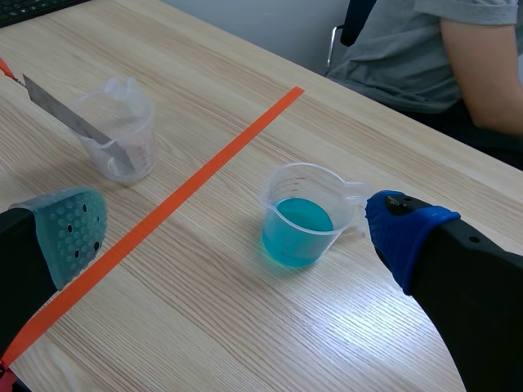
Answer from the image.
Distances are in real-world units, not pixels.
Straight-line distance, the spot at pixel <311, 303> to the spot at pixel <86, 209>: 29.1 cm.
The depth of the spot at pixel <392, 225> is 10.0 cm.
The spot at pixel <311, 303> is farther from the camera than the spot at pixel <86, 209> by 24.6 cm.
Looking through the camera, the spot at pixel <221, 92> is about 53.7 cm away.
